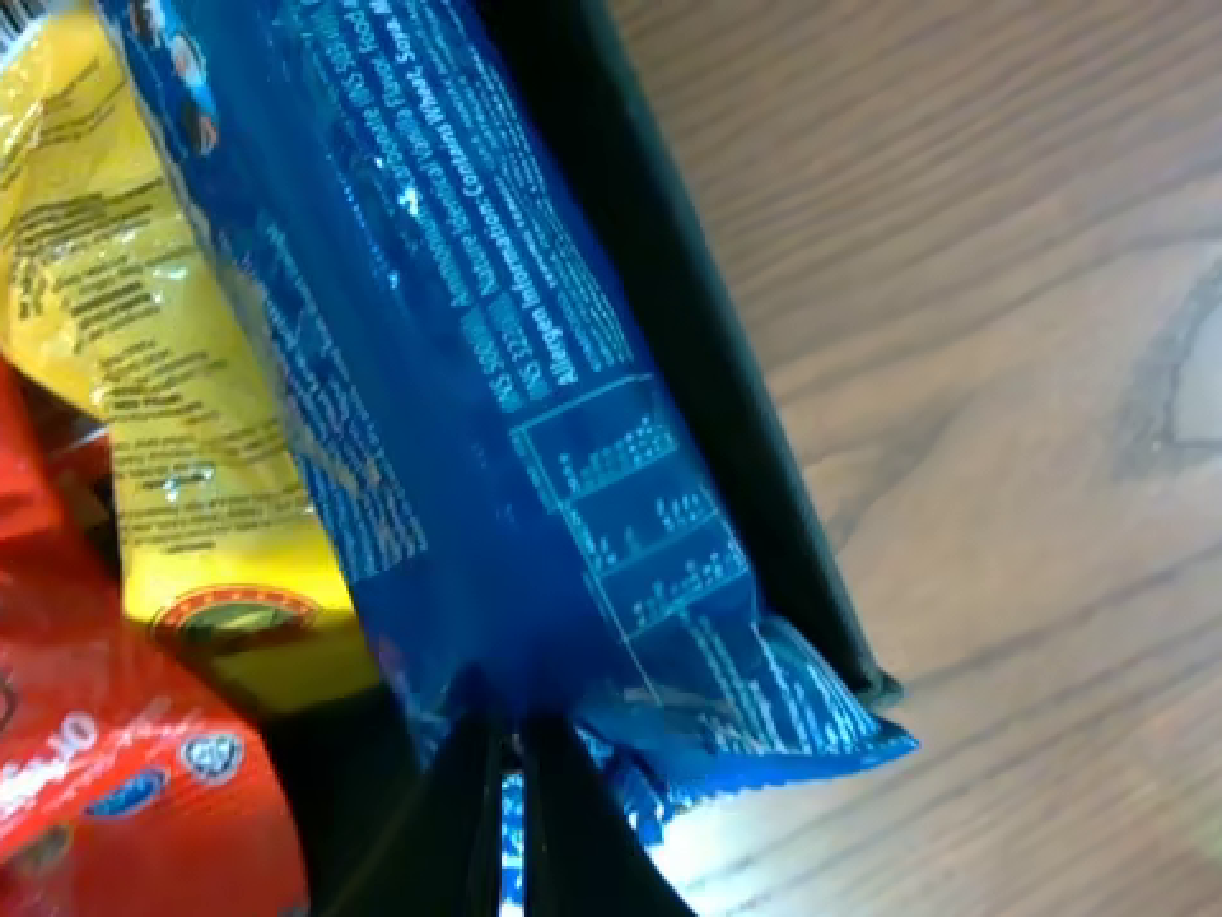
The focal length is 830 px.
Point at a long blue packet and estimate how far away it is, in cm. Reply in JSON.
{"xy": [548, 574], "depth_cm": 8.2}
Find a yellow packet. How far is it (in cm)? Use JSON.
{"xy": [52, 205], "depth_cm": 11.9}
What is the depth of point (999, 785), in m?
0.21
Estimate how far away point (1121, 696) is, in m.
0.20
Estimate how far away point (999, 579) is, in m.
0.20
